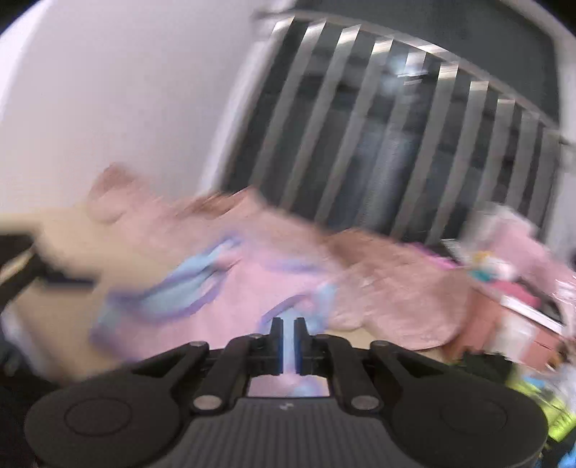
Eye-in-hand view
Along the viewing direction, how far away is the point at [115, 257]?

roughly 35.1 centimetres

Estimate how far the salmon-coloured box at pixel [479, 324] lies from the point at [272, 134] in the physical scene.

roughly 87.7 centimetres

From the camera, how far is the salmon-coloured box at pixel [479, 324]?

roughly 34.4 centimetres

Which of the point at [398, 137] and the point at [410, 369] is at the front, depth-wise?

the point at [410, 369]

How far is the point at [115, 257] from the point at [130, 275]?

roughly 6.2 centimetres

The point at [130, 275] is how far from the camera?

roughly 32.5 centimetres

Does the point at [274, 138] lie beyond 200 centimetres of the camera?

no

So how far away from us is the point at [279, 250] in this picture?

roughly 66.2 centimetres

